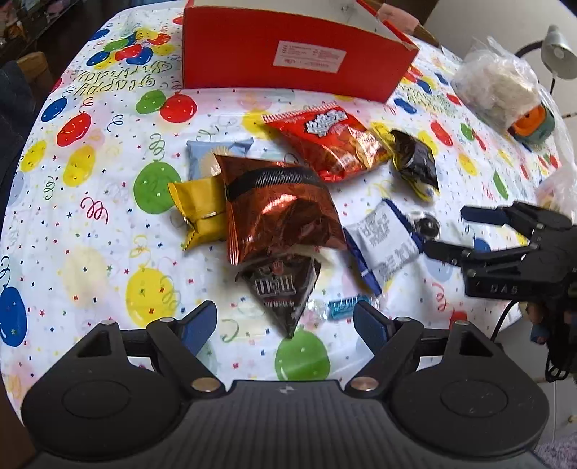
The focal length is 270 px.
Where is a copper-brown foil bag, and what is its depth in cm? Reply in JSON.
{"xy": [279, 206], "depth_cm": 16.2}
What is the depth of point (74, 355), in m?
0.062
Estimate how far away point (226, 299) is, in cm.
19.1
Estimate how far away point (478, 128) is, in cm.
42.0
